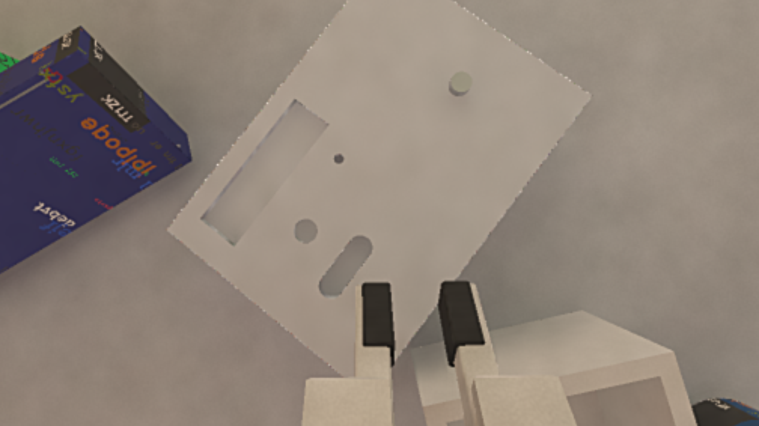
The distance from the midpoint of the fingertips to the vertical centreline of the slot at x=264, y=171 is 3 inches.
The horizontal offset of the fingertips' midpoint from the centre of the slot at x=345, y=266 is 1 inch.
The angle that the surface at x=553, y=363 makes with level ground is 90 degrees.
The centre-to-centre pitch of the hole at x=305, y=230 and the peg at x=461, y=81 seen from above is 4 inches.
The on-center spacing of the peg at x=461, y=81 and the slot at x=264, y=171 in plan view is 4 inches.
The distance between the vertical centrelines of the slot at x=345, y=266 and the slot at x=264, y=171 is 2 inches.
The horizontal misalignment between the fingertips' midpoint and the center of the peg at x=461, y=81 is 3 inches.
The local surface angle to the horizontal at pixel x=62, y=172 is 55 degrees.
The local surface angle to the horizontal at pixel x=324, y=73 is 0 degrees.
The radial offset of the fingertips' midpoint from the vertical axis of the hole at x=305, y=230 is 2 inches.
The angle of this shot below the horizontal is 89 degrees.
